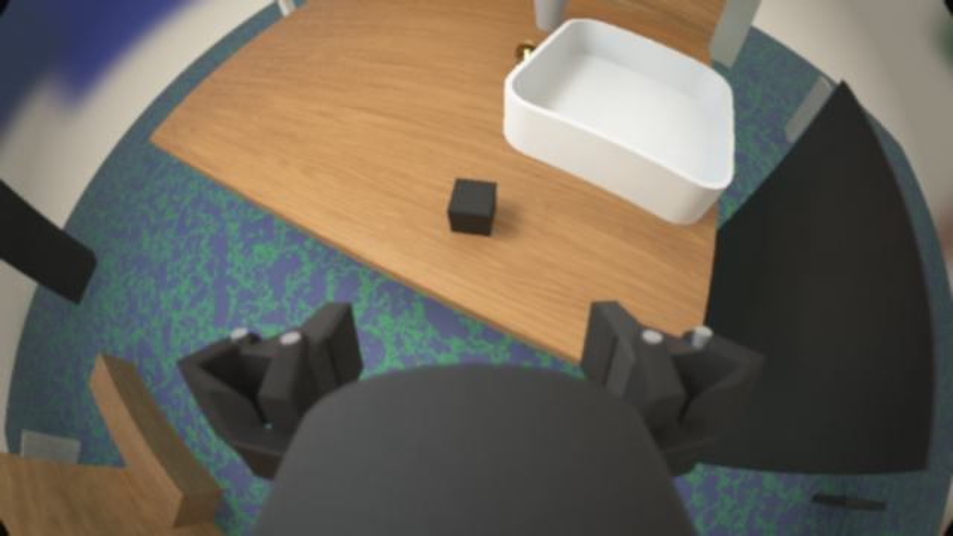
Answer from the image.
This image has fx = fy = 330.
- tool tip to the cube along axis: 21.7 cm
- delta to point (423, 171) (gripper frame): left by 5.4 cm, then up by 1.8 cm, then forward by 30.5 cm
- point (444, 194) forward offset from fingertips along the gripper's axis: 27.9 cm
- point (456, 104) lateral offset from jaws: left by 1.9 cm
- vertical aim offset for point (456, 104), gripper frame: up by 10.3 cm
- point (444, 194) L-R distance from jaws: left by 2.8 cm
